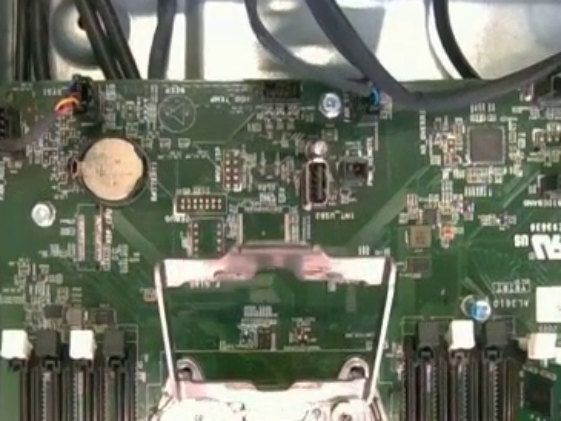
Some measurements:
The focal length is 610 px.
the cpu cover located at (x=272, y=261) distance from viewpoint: 15.2 centimeters
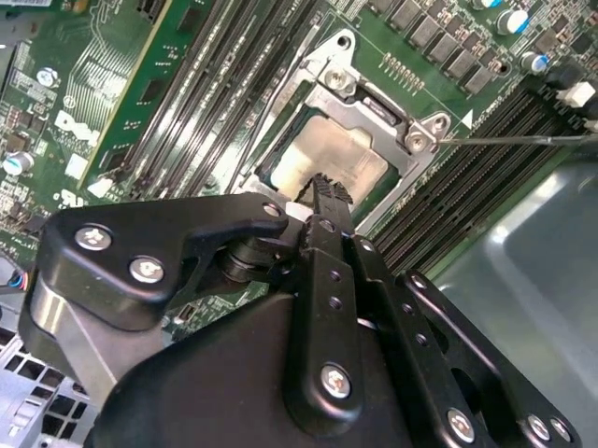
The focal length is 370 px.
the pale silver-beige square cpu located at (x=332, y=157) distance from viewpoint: 16.6 centimeters
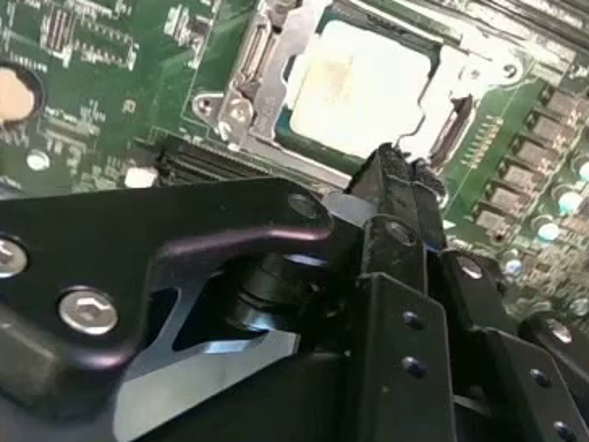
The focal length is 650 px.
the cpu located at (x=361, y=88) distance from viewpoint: 21.9 centimeters
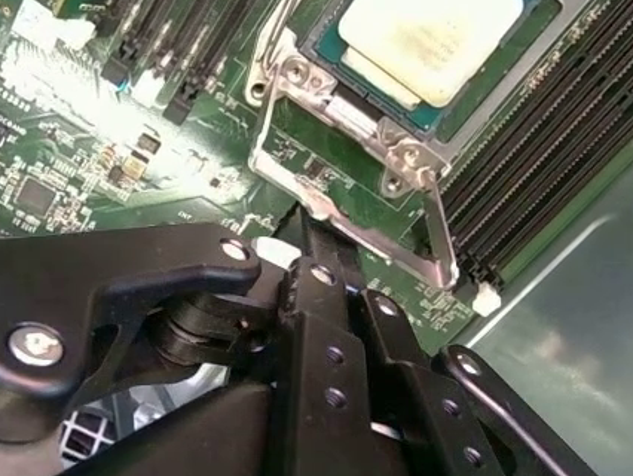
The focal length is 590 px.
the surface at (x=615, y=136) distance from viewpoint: 20.3 centimeters
